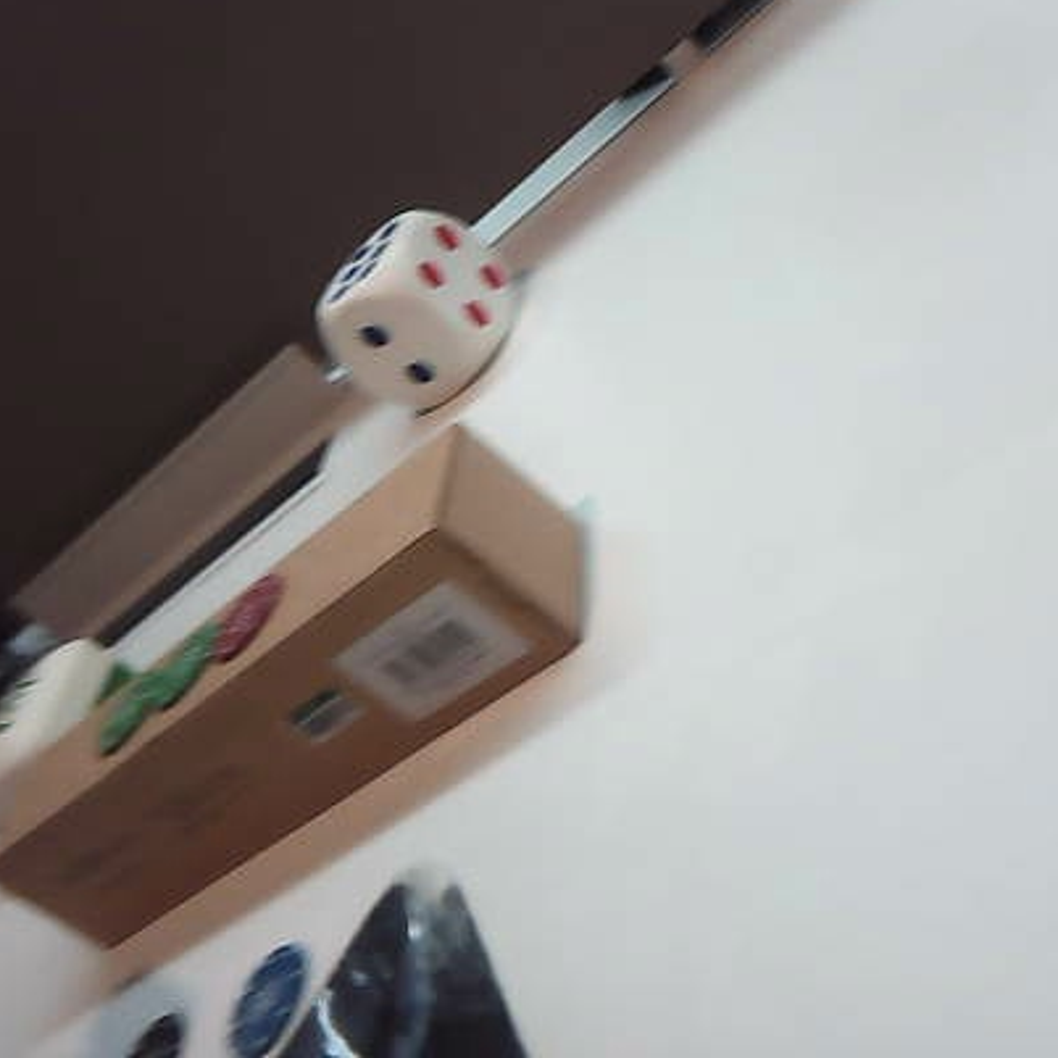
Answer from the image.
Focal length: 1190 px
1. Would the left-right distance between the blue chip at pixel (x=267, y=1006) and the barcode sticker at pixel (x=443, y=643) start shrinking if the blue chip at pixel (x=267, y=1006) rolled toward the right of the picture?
yes
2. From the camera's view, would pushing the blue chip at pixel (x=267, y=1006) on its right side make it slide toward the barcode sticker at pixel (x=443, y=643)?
no
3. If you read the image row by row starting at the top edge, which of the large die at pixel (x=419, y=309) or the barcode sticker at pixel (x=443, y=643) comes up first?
the large die
